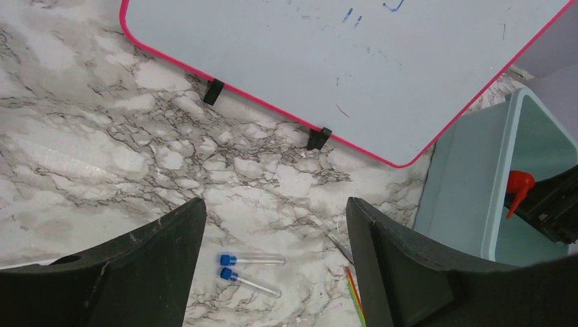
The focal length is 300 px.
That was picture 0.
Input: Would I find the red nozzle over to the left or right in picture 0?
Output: right
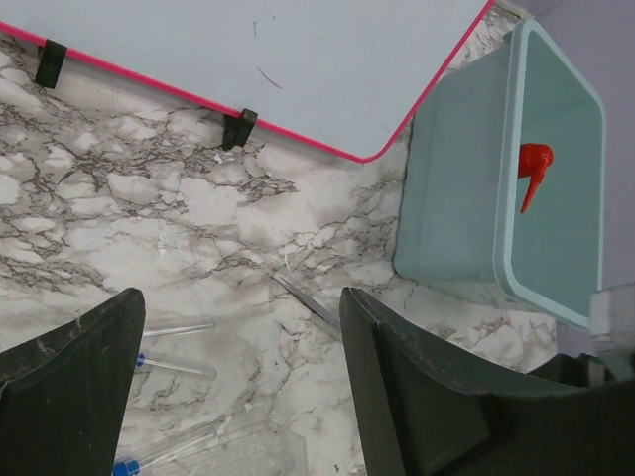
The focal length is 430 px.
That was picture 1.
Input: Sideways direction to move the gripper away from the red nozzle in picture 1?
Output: left
